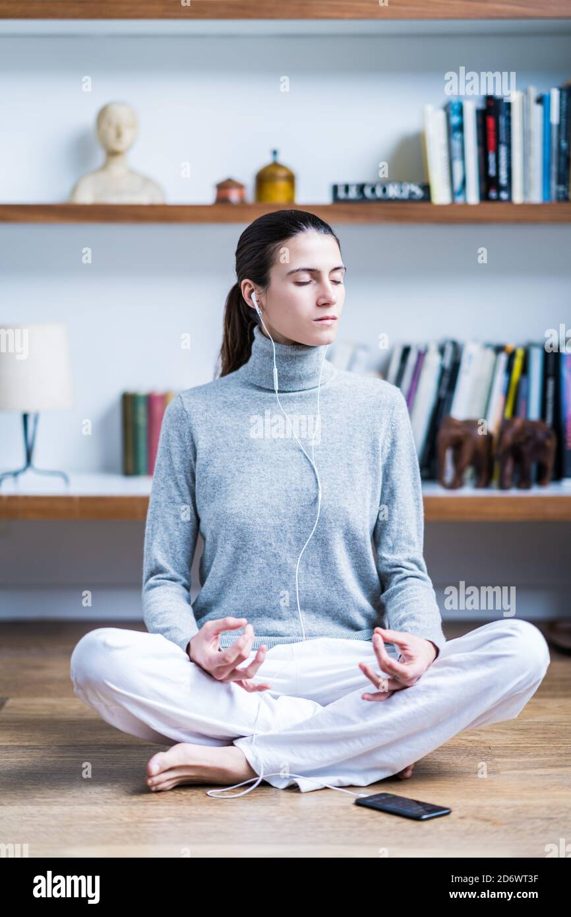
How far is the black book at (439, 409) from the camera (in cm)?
258.6
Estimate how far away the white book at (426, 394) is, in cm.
257.8
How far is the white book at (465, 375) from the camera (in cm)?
258.2
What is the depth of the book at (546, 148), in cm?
247.9
